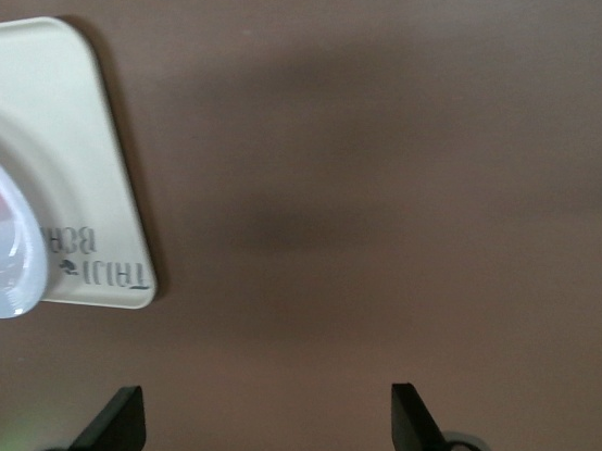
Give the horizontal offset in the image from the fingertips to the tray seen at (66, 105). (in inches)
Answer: 7.2 in to the left.
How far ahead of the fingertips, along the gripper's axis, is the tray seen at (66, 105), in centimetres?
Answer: About 20.9 cm, forward only.
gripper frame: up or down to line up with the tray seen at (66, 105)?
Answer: Shift up.
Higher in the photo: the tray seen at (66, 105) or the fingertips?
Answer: In the photo, the tray seen at (66, 105) appears higher than the fingertips.
